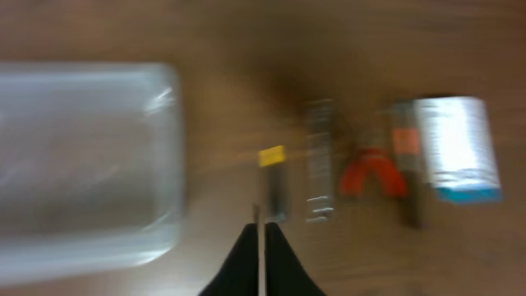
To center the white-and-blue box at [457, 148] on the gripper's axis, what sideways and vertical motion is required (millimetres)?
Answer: Move 294 millimetres right and 96 millimetres down.
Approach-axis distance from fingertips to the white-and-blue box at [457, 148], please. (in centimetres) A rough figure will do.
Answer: 29 centimetres ahead.
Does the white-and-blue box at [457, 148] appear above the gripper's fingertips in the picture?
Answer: Yes.
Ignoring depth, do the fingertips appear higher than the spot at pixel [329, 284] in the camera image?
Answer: Yes.
